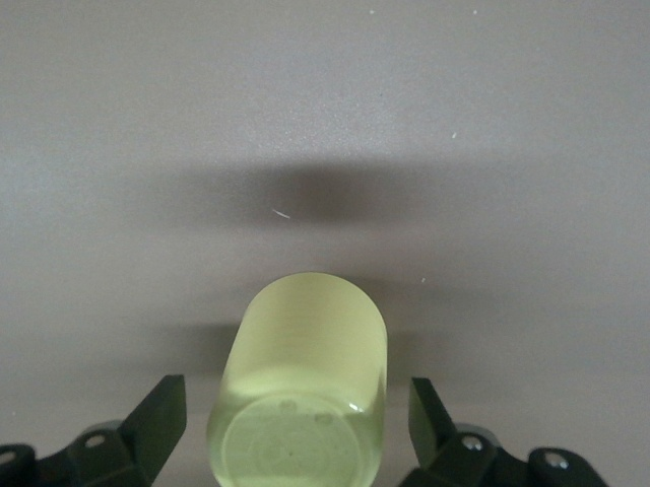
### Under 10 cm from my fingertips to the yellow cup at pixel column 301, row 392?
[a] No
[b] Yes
[b] Yes

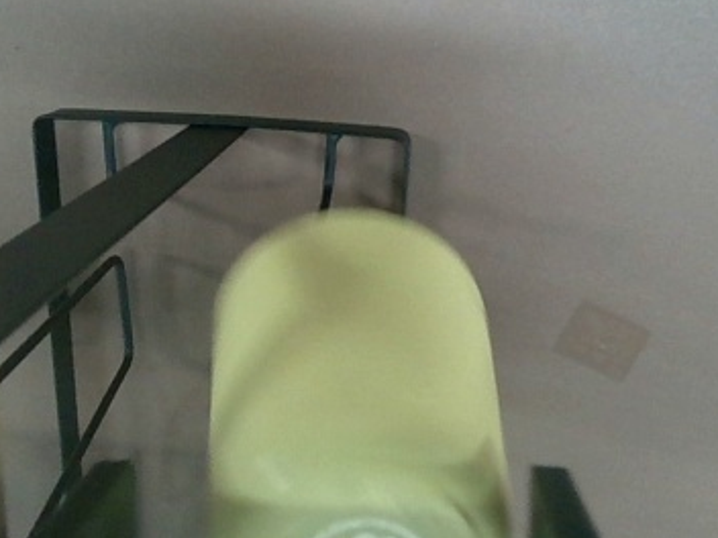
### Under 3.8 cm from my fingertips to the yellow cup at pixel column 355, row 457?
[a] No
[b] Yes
[b] Yes

